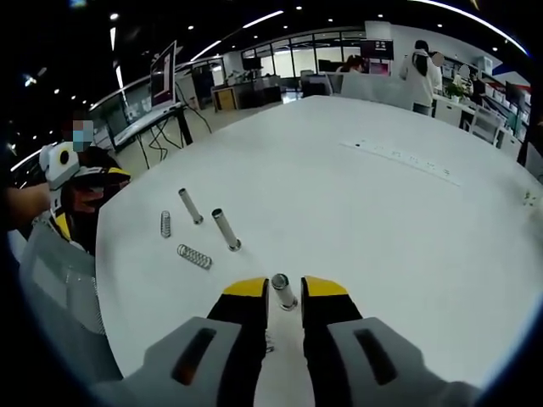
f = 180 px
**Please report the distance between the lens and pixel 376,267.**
About 6.2 inches

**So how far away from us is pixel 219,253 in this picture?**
About 8.0 inches

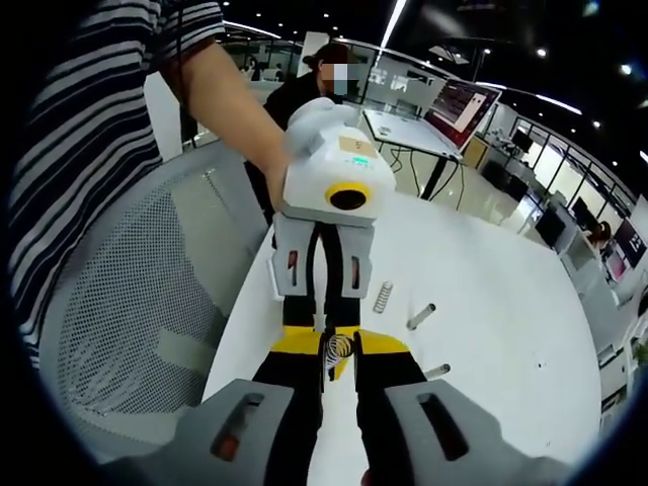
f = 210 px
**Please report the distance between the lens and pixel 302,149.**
About 5.1 inches

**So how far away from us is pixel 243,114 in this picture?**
About 7.1 inches

